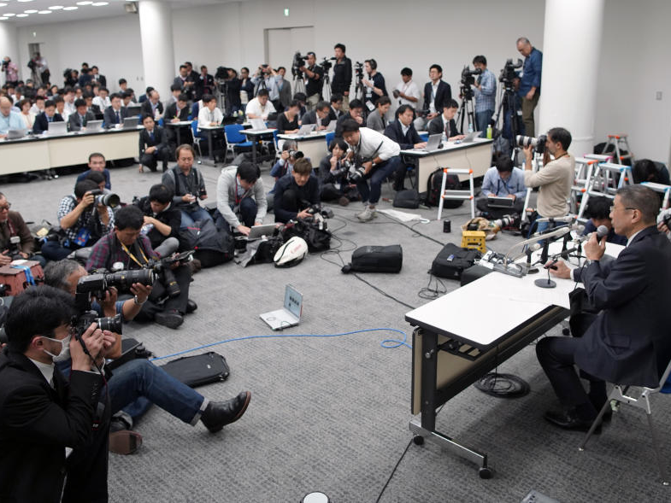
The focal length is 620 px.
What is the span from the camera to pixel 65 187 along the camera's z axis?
8897 millimetres

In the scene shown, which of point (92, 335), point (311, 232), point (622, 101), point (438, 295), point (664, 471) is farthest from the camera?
point (622, 101)

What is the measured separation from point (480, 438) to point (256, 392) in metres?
1.23

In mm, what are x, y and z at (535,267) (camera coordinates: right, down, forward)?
(1138, 93, 3555)

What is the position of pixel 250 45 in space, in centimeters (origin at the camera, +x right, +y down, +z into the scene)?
(-208, -500, 1503)

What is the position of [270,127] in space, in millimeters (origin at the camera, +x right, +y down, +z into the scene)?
(-1084, -2064, 10317)

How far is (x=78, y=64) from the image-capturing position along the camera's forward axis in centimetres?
2092

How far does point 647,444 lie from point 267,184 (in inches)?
261

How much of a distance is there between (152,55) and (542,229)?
35.3ft

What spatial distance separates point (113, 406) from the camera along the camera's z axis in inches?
111

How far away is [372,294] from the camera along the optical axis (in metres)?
4.87

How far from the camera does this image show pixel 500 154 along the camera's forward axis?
351 inches

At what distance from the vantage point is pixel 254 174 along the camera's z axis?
5565 mm

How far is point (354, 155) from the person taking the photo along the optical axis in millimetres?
7263

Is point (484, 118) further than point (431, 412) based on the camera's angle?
Yes

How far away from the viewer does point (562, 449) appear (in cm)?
294

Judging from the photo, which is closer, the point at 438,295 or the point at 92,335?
the point at 92,335

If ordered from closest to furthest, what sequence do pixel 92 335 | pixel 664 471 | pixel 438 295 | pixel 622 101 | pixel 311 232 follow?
pixel 92 335, pixel 664 471, pixel 438 295, pixel 311 232, pixel 622 101

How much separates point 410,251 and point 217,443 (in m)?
3.30

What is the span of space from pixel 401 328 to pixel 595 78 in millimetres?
5016

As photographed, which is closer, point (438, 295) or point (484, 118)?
point (438, 295)

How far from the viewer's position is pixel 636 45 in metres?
8.66

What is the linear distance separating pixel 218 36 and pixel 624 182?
39.3ft
